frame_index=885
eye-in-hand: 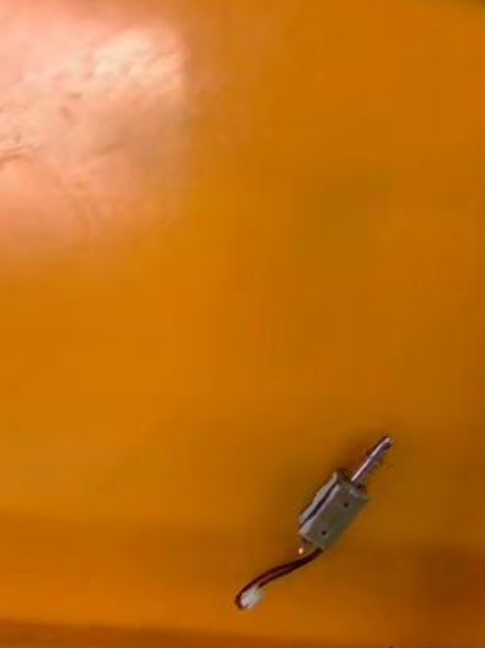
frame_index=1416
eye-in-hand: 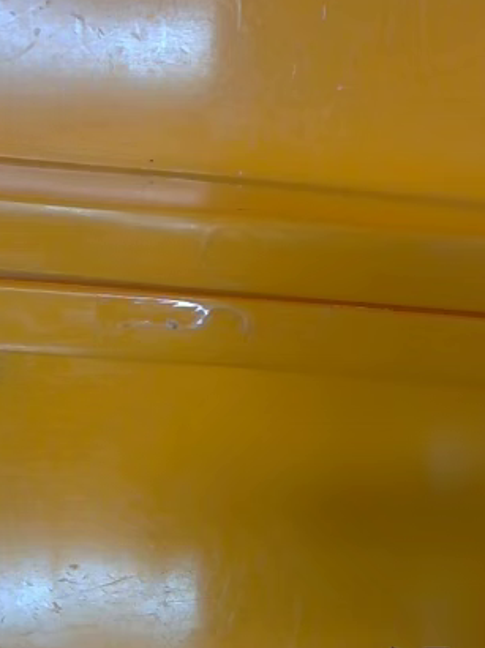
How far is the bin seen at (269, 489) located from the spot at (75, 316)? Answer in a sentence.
The estimated distance from the spot at (75, 316) to the bin seen at (269, 489) is 107 millimetres.
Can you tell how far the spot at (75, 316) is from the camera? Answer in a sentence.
Measured from the camera, the spot at (75, 316) is 129 millimetres away.
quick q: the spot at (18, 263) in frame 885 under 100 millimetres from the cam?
No
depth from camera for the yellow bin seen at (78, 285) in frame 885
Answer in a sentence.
The camera sees the yellow bin seen at (78, 285) in frame 885 at a depth of 233 millimetres.
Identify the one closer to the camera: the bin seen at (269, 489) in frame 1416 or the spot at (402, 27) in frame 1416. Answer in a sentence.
Of the bin seen at (269, 489) in frame 1416 and the spot at (402, 27) in frame 1416, the shallower in depth is the spot at (402, 27) in frame 1416.
